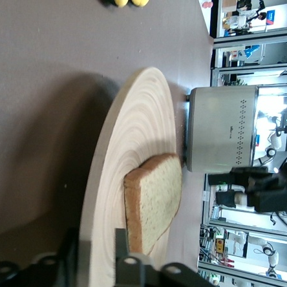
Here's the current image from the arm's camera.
Q: Self-check: in my camera frame, up or down to aim at the plate located at <123, 149>?
A: up
Q: Should the TCP slide left or right to align with the plate located at <123, 149>?
A: right
Q: How much should the claw move across and up or down to aim at the bread located at <152, 200>? No need to be exact.
A: right by 57 millimeters; up by 0 millimeters
Q: gripper pushed 100 millimeters where it points... still short of the plate located at <123, 149>? Write 1 for yes and 0 for no.
A: 0
Q: Estimate how much forward motion is left before the fingertips draw level with the bread located at <152, 200>. No need to be exact.
A: around 132 millimeters
